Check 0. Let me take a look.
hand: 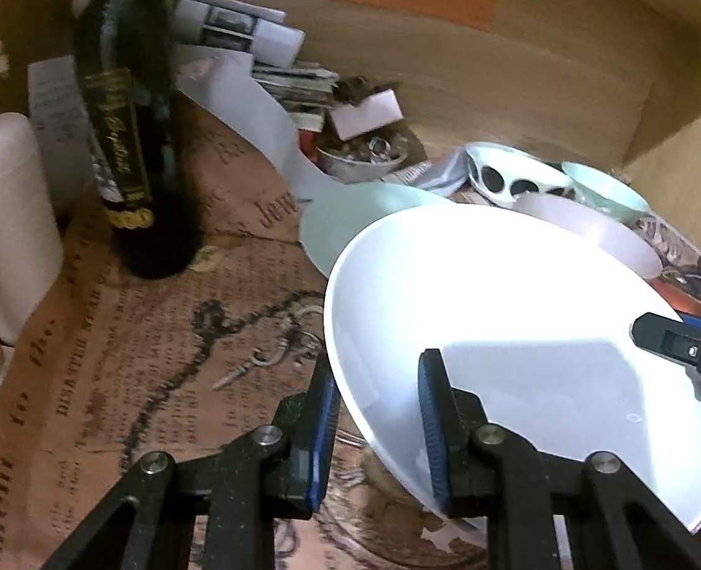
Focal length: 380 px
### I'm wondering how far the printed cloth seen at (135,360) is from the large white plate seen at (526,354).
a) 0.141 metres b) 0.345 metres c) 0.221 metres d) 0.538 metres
c) 0.221 metres

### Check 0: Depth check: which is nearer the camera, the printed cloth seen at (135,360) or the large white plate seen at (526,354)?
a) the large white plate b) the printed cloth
a) the large white plate

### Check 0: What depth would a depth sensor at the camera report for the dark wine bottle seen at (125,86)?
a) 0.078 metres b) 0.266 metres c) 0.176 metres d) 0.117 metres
c) 0.176 metres

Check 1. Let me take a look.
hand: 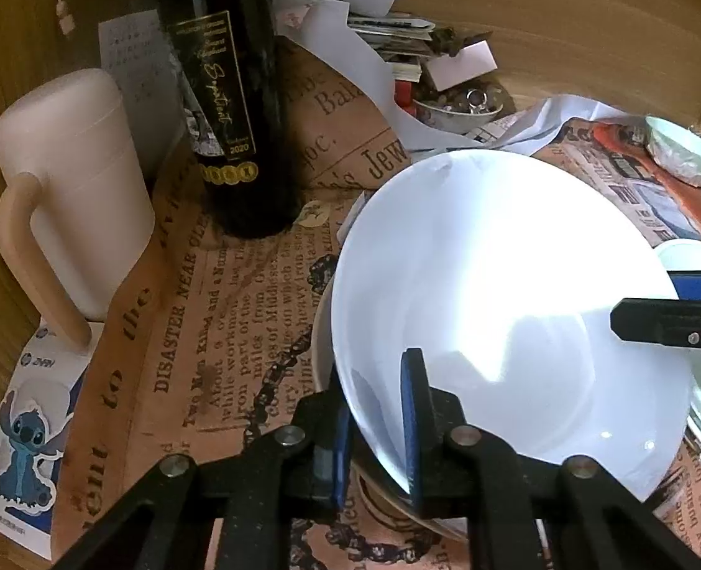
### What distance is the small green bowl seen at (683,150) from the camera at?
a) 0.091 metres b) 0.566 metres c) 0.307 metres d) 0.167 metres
c) 0.307 metres

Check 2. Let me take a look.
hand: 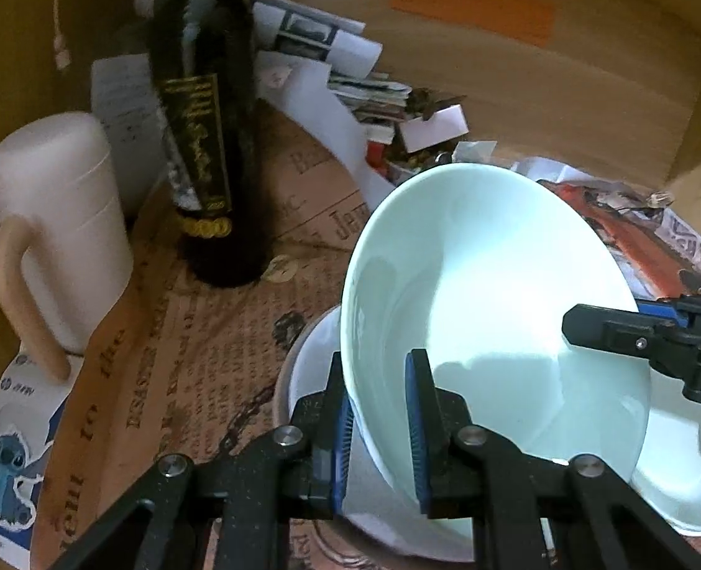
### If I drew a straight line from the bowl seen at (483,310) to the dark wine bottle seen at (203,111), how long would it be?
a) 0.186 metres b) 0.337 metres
a) 0.186 metres

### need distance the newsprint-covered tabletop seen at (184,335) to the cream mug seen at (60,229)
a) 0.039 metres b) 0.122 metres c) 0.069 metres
b) 0.122 metres

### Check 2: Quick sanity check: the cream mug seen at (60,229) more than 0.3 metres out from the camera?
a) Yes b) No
b) No

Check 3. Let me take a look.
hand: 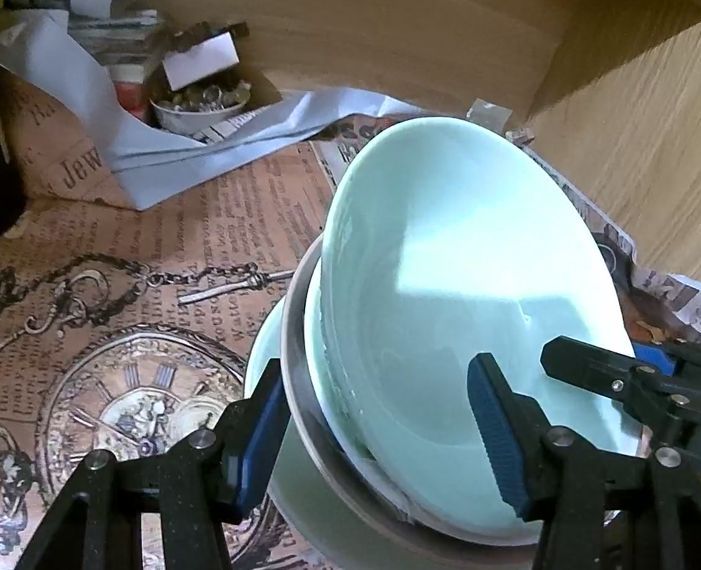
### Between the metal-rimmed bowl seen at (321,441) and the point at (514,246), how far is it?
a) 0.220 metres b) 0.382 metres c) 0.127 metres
c) 0.127 metres

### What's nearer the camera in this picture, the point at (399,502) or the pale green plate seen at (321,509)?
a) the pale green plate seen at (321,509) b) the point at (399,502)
b) the point at (399,502)

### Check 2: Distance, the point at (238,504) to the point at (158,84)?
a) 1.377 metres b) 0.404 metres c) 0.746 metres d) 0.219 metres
d) 0.219 metres

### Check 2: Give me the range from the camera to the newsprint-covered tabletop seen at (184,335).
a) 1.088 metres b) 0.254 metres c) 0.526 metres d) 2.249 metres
b) 0.254 metres

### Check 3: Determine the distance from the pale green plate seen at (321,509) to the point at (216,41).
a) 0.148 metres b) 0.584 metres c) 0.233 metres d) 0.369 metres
d) 0.369 metres

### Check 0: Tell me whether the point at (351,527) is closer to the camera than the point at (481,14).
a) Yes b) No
a) Yes

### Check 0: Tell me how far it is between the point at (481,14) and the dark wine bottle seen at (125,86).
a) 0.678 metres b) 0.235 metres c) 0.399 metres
c) 0.399 metres

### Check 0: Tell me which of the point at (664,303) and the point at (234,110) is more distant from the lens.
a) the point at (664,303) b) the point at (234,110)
b) the point at (234,110)

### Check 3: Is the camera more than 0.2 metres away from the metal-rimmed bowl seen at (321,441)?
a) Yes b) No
b) No

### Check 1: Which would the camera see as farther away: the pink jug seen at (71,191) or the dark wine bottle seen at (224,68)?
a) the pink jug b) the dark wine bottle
b) the dark wine bottle

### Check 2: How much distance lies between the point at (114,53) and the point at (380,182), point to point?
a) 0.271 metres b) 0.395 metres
a) 0.271 metres

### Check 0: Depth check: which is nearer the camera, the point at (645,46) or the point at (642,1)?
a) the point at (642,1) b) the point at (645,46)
a) the point at (642,1)

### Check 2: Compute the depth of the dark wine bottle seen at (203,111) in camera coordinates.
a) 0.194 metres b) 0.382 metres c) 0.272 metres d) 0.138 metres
a) 0.194 metres

